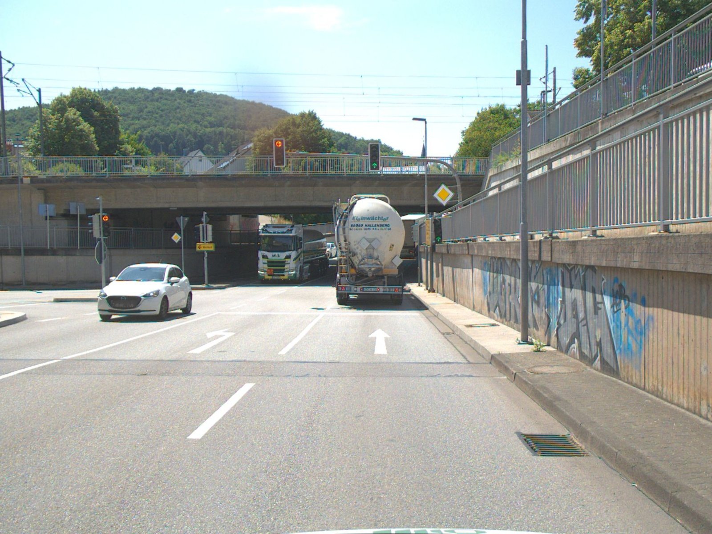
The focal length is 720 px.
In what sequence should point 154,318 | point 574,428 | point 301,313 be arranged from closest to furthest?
1. point 574,428
2. point 154,318
3. point 301,313

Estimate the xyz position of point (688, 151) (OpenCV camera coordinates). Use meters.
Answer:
(3.23, -1.07, 6.82)

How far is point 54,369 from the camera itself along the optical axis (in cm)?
1061

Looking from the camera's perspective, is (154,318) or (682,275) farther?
(154,318)

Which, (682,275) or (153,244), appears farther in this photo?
(153,244)

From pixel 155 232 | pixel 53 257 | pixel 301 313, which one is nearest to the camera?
pixel 301 313

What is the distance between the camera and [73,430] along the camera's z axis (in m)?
6.89

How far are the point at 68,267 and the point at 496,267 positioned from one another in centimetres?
3363

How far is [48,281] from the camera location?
43.4 meters

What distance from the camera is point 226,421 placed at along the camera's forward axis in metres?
7.21

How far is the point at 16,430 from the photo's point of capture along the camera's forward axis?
689 centimetres

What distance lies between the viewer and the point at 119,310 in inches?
771

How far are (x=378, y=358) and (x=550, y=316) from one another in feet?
9.82

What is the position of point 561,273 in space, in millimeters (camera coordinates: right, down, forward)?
(3258, 101, 11225)

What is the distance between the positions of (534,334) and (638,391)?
559 cm

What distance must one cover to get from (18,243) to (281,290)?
740 inches

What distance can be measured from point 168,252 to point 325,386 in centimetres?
4151

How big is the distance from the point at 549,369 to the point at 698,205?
11.5 feet

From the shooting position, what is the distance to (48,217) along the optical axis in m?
43.0

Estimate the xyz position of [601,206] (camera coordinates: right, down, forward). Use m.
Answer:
(3.28, -0.78, 9.44)

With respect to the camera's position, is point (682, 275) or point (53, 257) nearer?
point (682, 275)

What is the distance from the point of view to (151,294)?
1966 centimetres

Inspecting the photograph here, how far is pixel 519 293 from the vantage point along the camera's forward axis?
48.2 ft
